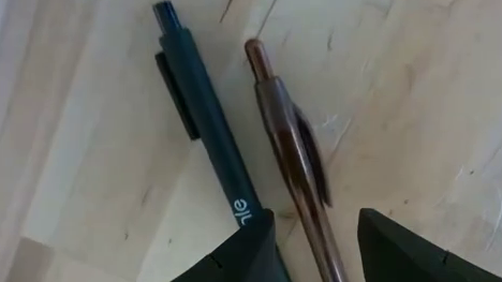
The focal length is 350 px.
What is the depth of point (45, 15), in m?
0.11
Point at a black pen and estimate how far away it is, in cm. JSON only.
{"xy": [179, 62], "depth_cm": 10.8}
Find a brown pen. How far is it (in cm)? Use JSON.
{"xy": [289, 129], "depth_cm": 11.4}
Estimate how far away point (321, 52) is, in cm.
11.4
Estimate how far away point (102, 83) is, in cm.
11.4
